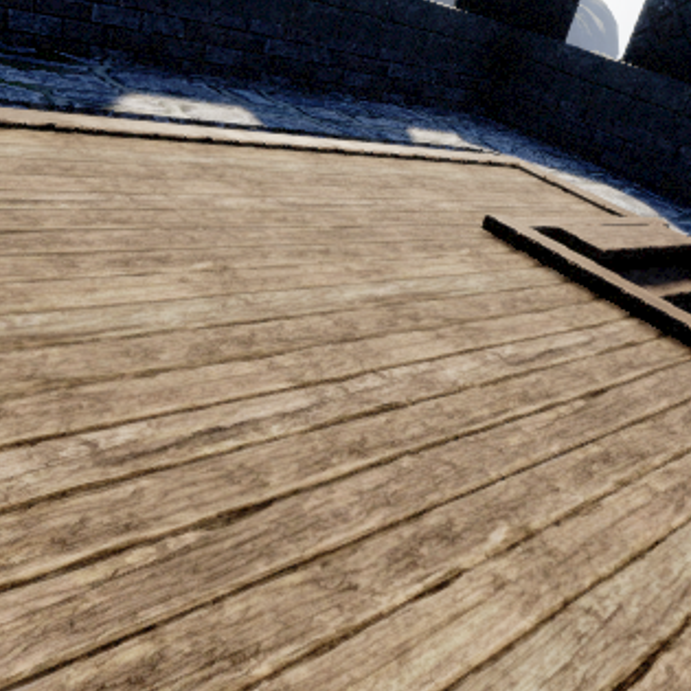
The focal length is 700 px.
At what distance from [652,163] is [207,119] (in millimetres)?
4577

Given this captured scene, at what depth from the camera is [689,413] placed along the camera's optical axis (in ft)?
8.44

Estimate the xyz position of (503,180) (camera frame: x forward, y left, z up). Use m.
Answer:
(5.38, -1.24, 1.29)

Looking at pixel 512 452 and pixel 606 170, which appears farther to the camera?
pixel 606 170

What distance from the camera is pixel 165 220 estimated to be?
2.93 meters

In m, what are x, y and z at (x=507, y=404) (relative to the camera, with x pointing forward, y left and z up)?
(2.29, -0.54, -0.19)

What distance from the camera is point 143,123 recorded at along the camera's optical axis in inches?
156

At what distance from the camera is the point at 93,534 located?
1.43 meters

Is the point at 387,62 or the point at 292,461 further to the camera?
the point at 387,62

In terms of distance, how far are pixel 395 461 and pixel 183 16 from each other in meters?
4.96

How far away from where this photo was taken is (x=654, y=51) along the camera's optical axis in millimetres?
6923

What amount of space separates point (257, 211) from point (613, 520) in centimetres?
214

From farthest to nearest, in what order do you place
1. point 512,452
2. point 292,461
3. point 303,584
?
1. point 512,452
2. point 292,461
3. point 303,584

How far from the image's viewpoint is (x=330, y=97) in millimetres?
6557

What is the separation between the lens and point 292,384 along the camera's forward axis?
6.89 feet

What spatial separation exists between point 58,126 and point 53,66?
148cm

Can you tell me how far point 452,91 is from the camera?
782 cm

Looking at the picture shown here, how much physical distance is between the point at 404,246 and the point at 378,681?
7.90ft

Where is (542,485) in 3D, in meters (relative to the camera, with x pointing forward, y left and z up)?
(1.93, -0.56, -0.39)

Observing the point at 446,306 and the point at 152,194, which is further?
the point at 152,194

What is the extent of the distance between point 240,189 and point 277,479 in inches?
85.2

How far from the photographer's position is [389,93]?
23.9 feet

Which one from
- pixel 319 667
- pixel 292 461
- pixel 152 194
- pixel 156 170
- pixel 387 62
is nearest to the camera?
pixel 319 667
